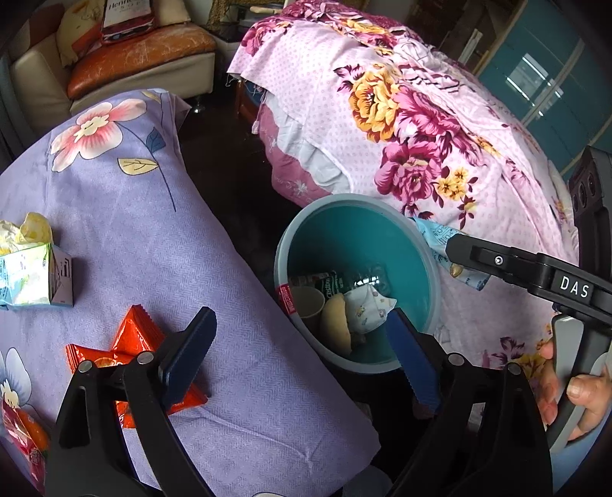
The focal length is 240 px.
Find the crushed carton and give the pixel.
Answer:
(34,275)

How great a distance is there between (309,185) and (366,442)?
51.4 centimetres

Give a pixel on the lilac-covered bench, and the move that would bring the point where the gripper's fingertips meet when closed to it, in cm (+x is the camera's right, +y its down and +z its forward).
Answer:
(115,237), offset (-16.5, -4.5, 3.3)

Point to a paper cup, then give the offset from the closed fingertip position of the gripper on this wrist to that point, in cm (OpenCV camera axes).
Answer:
[308, 302], offset (1.4, 4.7, 22.1)

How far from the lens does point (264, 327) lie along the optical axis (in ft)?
0.567

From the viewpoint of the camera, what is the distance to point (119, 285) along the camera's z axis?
0.150 m

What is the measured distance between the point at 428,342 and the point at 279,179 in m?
0.564

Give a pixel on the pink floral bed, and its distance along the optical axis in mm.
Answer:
(440, 126), 267 mm

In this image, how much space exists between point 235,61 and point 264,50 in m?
0.153

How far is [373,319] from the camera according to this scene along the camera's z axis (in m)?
0.360

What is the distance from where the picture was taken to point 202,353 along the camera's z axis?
0.302ft

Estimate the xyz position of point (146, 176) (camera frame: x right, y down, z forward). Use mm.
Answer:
(-155, -74, 193)

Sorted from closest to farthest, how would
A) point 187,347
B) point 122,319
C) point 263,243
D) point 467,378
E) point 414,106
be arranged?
point 467,378, point 187,347, point 122,319, point 414,106, point 263,243

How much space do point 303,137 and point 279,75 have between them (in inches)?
6.38

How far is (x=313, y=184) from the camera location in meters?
0.530

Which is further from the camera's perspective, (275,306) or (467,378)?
(275,306)

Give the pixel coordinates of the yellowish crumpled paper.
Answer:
[34, 228]

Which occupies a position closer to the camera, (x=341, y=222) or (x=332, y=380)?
(x=332, y=380)

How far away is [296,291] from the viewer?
36.9 centimetres

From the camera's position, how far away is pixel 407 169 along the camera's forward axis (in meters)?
0.313

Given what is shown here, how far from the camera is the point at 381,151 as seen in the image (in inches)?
13.31

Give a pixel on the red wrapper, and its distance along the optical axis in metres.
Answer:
[134,344], 0.122 metres

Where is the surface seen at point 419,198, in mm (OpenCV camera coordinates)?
(174, -73, 303)
